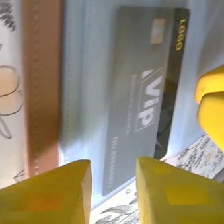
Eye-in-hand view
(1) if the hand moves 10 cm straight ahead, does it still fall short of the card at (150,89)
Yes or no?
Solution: no
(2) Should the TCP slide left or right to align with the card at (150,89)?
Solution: right
